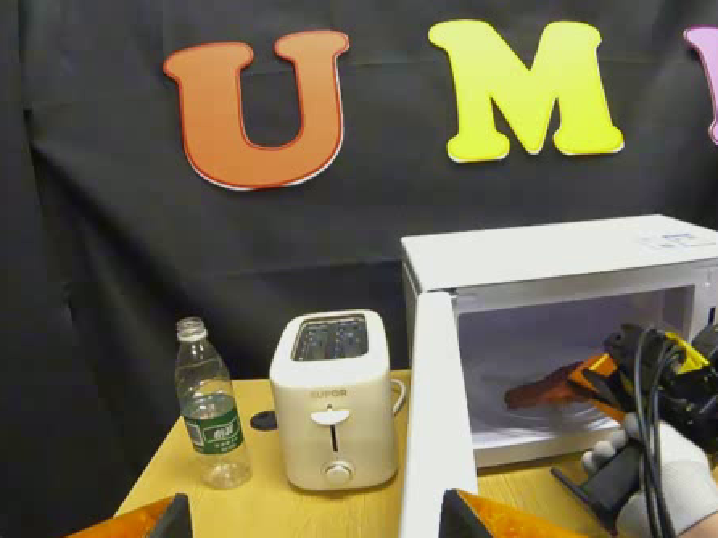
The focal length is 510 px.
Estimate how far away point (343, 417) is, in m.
0.459
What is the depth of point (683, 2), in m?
0.724
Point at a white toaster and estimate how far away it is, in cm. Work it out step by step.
Location: (334, 408)
Endpoints: (274, 410), (390, 393)
Apparent size = sqrt((390 - 274)^2 + (410 - 393)^2) = 117 px
True size: about 11.2 cm
Distance from the camera = focal length * true size / apparent size = 510 * 11.2 / 117 = 48.8 cm
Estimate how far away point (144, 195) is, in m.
0.781
